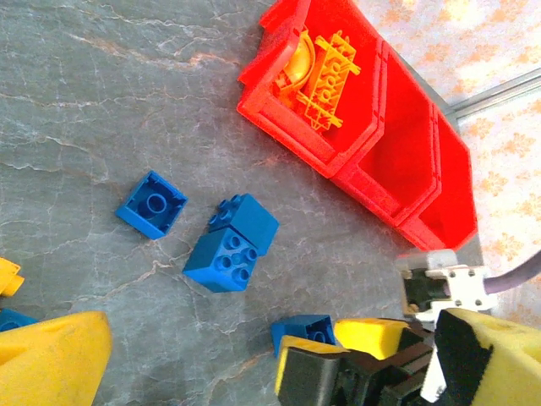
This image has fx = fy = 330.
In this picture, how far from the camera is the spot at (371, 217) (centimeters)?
about 42.1 centimeters
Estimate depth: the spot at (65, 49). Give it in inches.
about 8.7 inches
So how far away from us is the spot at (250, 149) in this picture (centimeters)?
about 31.1 centimeters
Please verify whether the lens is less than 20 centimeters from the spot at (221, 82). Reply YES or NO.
NO
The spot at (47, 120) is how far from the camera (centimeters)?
about 20.3 centimeters
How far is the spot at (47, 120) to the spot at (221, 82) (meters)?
about 0.152 meters
